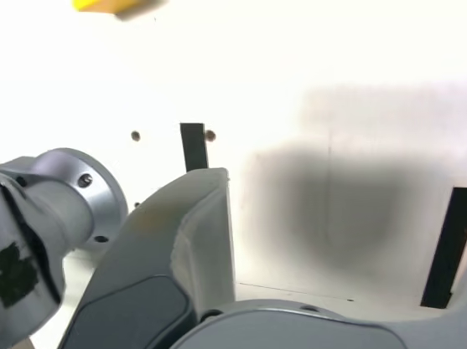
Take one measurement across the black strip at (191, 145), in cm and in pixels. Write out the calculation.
Real size ≈ 1.9 cm
Endpoints: (182, 147), (206, 144)
Size in pixels = √((206 − 182)² + (147 − 144)²) = 24 px
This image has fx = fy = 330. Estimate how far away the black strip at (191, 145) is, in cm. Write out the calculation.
Depth = focal length × real size ÷ size in pixels = 330 × 1.9 ÷ 24 = 26.1 cm
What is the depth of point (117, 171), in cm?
28.7
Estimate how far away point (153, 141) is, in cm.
26.3
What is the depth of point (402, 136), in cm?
21.1
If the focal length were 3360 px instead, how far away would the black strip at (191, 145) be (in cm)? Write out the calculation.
Depth = focal length × real size ÷ size in pixels = 3360 × 1.9 ÷ 24 = 266.0 cm
